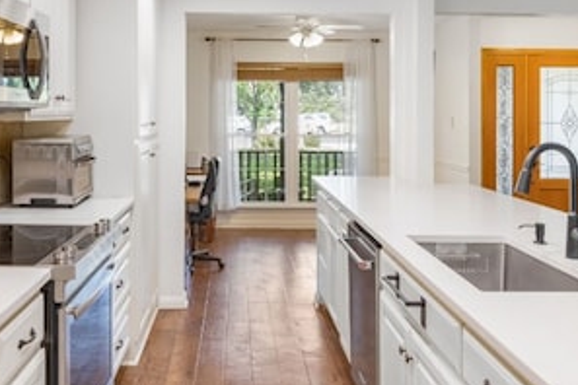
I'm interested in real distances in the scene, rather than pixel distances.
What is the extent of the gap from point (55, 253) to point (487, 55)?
21.1 feet

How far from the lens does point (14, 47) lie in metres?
2.47

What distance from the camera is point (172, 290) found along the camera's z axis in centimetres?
494

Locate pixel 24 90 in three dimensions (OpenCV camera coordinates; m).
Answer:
(-0.98, -0.38, 2.56)

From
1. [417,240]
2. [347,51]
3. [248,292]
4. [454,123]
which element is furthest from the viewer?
[347,51]

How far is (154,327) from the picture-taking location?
4446mm

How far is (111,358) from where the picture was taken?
9.11 ft

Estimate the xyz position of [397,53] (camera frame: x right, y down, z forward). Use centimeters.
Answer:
(75, -97, 497)

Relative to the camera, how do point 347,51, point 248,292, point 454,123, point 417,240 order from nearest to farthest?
point 417,240 → point 248,292 → point 454,123 → point 347,51

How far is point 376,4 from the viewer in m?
4.94

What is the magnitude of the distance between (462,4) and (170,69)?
219 cm

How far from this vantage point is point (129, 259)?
3.65 m

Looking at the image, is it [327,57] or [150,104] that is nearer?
[150,104]

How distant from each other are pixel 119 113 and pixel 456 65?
4.53 m

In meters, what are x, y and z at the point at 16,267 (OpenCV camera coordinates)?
(-0.79, 0.22, 2.01)

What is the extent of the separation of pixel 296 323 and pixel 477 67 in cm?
420

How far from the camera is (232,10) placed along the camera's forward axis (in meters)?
4.89

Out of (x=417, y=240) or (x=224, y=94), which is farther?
(x=224, y=94)

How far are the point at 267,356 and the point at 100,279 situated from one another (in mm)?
1696

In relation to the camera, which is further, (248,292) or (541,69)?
(541,69)

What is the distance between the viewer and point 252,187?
892 cm

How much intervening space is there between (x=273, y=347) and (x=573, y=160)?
2.26m

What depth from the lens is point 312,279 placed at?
6.11 metres
